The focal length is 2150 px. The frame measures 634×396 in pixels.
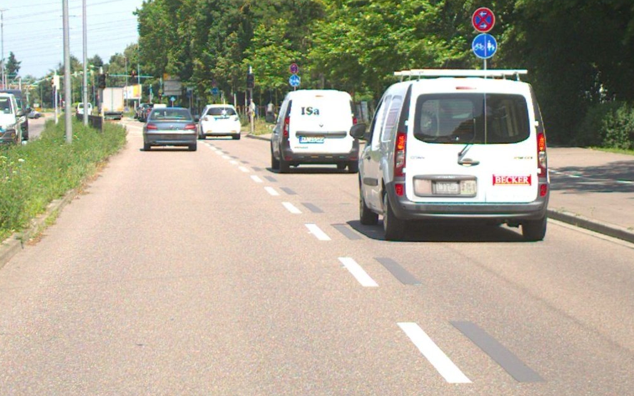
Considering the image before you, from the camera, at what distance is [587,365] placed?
12.6 metres

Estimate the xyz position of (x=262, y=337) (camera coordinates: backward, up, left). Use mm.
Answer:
(-13831, -891, 347)

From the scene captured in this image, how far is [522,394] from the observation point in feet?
36.9

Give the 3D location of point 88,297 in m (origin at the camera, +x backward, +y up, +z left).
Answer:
(-16.56, -0.76, 1.76)

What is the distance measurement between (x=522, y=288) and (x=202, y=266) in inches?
135

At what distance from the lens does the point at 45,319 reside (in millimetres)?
14927

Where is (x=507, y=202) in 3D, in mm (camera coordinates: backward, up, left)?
(-22243, -43, -1965)

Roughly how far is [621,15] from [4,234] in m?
44.3

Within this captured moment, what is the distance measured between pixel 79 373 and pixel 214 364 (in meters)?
0.86

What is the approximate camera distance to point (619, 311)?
50.9 feet

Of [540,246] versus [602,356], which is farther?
[540,246]

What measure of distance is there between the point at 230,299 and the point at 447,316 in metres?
2.05

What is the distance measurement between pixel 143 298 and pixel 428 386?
5295mm

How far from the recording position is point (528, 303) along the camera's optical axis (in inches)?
636

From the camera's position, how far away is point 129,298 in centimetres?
1642

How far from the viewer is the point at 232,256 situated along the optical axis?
20677mm

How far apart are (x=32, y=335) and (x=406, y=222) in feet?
29.4

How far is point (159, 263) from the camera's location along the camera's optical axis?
64.8 ft

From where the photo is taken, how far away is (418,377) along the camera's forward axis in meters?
11.9

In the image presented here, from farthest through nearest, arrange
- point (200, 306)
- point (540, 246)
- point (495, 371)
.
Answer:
1. point (540, 246)
2. point (200, 306)
3. point (495, 371)

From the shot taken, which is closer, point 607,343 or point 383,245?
point 607,343

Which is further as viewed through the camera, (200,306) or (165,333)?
(200,306)

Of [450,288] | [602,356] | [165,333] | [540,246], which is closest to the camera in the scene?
[602,356]
